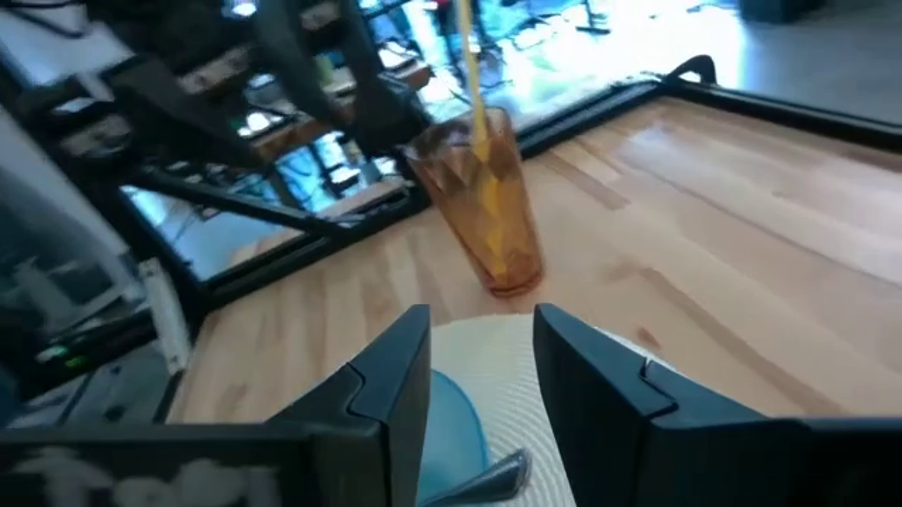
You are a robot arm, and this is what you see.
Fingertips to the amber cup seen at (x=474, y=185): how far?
~25.9 centimeters.
